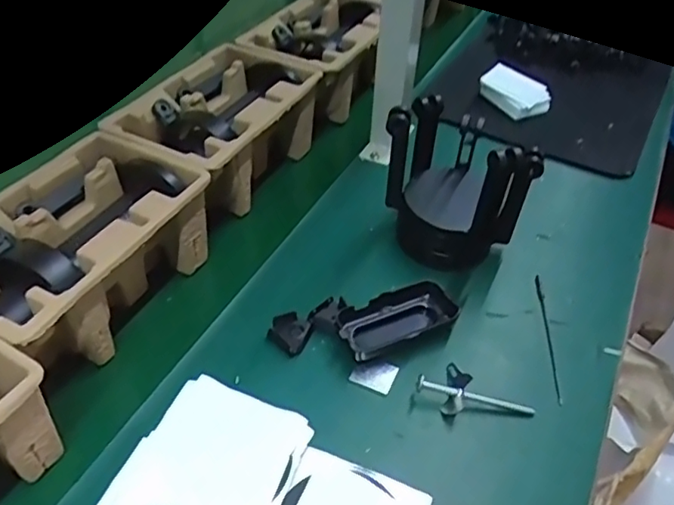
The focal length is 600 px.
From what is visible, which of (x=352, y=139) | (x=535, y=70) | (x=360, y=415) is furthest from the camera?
(x=535, y=70)

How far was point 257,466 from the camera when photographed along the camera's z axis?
0.633 meters

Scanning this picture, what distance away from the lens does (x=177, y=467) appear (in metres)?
0.643

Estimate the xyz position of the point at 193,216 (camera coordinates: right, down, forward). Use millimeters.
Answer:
(-138, -34, 570)

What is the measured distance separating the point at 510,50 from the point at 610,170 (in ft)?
0.989

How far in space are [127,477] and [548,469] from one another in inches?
17.25

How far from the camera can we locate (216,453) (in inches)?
25.45

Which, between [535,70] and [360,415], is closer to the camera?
[360,415]

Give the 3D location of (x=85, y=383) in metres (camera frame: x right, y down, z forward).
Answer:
(-0.220, 0.115, 0.522)

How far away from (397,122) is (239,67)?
25.7 centimetres

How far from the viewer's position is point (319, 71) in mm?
722

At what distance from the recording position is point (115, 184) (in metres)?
0.586

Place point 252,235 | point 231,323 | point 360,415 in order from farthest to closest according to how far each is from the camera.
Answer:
point 252,235
point 231,323
point 360,415

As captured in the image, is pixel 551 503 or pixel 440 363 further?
pixel 440 363

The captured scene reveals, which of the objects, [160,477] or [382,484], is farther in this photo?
[160,477]

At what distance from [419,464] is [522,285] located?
9.31 inches

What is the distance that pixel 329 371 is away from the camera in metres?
0.527

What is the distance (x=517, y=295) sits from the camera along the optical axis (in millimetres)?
607

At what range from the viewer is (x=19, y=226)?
0.508 metres

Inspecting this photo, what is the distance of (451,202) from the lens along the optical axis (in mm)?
613

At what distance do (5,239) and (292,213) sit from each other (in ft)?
1.225

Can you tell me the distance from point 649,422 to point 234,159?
688mm

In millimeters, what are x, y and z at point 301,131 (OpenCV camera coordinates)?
(-45, -150, 740)
